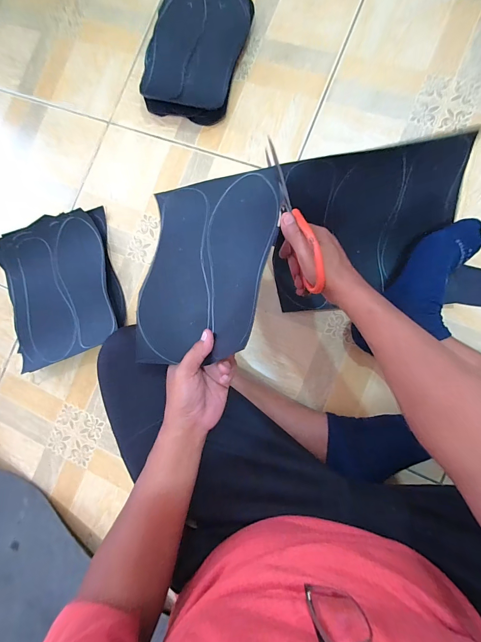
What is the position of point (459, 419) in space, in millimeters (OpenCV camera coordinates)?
(197, 88, 280)

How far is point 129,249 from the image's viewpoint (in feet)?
1.85

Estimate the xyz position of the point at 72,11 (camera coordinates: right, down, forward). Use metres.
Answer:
(-0.364, -0.669, 0.597)

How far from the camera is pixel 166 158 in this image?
22.19 inches

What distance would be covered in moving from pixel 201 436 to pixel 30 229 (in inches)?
20.42

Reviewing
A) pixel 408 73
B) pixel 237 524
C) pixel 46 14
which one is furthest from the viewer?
pixel 46 14

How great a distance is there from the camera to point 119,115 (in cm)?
58.1

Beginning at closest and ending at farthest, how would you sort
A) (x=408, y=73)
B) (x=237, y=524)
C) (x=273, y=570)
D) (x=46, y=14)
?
1. (x=273, y=570)
2. (x=237, y=524)
3. (x=408, y=73)
4. (x=46, y=14)

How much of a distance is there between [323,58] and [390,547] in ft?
2.45

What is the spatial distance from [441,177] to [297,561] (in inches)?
19.94

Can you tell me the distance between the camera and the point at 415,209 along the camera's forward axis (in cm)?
45.8

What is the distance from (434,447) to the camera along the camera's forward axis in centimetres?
30.2

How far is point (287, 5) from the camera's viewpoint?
54.7cm

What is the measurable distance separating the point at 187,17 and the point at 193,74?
124 millimetres

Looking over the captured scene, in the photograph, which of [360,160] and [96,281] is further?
[96,281]

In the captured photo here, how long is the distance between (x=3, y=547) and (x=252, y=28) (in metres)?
1.10

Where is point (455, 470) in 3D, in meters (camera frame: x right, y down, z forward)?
(0.198, 0.137, 0.288)

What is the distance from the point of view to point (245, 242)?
38.5 cm

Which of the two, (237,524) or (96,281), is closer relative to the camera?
(237,524)

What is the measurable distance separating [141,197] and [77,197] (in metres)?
0.14

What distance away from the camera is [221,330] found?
36.2 centimetres

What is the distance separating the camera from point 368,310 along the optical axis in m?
0.33

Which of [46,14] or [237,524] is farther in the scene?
[46,14]
